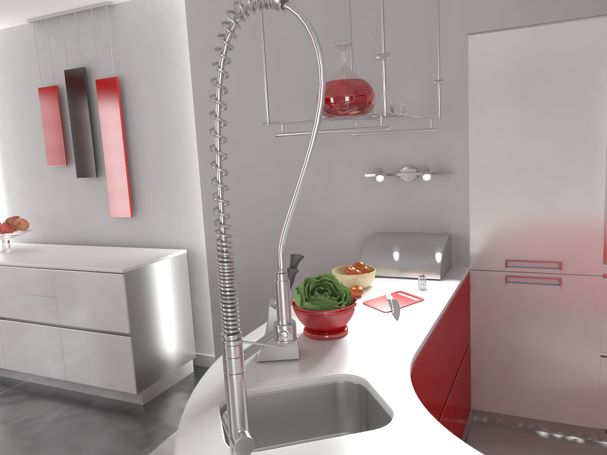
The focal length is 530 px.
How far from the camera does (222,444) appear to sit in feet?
3.91

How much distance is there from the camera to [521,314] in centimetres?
265

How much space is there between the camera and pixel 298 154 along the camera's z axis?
3.03 m

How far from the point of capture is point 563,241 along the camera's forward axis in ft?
8.24

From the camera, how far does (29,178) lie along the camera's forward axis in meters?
4.32

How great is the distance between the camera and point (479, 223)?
105 inches

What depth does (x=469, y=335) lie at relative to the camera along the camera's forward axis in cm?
275

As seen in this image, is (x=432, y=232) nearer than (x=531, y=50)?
No

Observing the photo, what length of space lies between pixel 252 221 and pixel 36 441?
5.67ft

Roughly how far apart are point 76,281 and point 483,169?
2.49 meters

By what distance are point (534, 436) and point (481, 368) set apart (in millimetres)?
421

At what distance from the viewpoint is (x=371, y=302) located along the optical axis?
7.15 feet

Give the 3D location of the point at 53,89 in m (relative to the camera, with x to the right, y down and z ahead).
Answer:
(-1.89, -1.04, 3.97)

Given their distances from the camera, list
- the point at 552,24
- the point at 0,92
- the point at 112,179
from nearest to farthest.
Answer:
the point at 552,24 < the point at 112,179 < the point at 0,92

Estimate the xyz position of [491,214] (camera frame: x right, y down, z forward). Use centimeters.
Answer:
(94, -7, 263)

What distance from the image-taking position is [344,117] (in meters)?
1.73

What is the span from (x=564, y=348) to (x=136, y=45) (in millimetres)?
3246

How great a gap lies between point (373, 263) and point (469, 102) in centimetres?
93

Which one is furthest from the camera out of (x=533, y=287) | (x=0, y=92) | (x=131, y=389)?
(x=0, y=92)

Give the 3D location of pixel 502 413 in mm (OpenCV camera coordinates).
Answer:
(1047, 981, 2767)

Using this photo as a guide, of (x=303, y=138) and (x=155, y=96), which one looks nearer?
(x=303, y=138)

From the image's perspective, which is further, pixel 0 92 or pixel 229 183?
pixel 0 92

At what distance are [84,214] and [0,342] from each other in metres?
1.08
